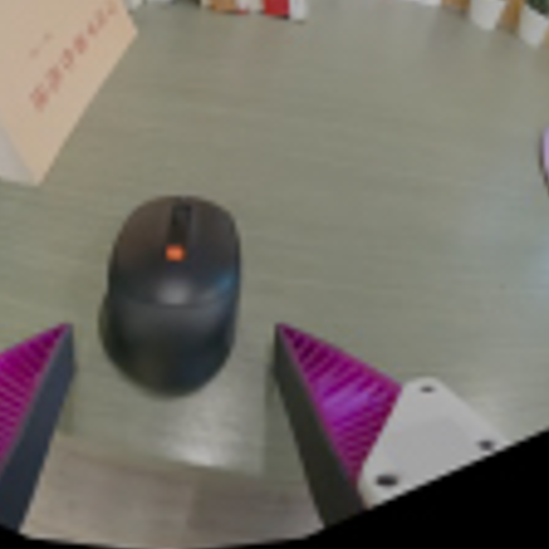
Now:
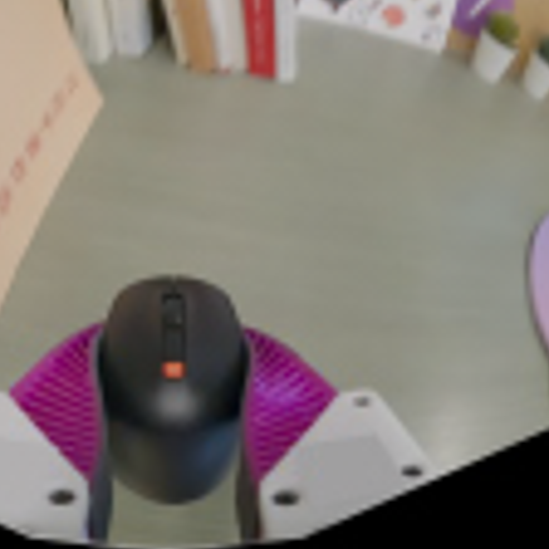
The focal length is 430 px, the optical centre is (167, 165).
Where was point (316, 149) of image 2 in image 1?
[329, 63]
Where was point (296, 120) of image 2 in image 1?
[309, 44]
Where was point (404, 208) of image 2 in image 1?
[414, 106]
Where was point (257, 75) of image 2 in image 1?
[272, 15]
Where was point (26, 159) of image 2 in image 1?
[75, 52]
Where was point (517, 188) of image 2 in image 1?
[519, 103]
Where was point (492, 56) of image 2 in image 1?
[485, 6]
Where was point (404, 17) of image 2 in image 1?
out of view
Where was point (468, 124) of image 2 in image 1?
[467, 56]
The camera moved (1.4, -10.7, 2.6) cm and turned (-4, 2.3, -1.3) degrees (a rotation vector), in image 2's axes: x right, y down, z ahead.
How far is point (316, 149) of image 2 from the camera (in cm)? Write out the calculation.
In image 1: (329, 63)
Lens distortion: too large to triangulate
Depth by eye ≈ 35.6 cm
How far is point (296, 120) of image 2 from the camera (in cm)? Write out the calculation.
In image 1: (309, 44)
Lens distortion: too large to triangulate
Depth by eye ≈ 37.8 cm
